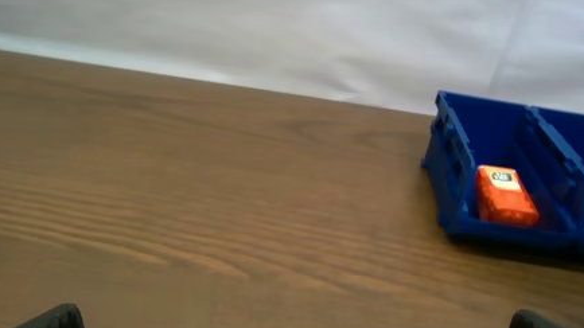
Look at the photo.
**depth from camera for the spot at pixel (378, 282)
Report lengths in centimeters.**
roughly 33.2 centimeters

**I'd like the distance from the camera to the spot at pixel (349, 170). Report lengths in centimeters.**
roughly 46.5 centimeters

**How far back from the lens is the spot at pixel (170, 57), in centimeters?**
roughly 59.5 centimeters

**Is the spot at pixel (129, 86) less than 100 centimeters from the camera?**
yes

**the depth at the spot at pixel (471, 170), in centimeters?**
roughly 34.7 centimeters

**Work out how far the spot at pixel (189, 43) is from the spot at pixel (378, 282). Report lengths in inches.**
roughly 16.1 inches

